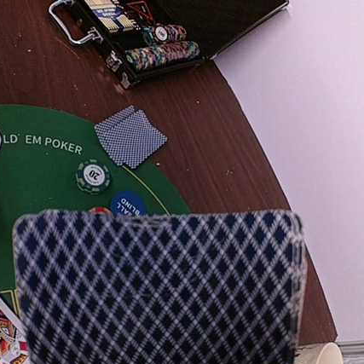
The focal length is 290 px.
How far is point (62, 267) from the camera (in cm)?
4.6
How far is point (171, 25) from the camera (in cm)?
47.8
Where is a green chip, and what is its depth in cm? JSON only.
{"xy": [93, 176], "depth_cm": 32.4}
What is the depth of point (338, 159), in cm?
49.2
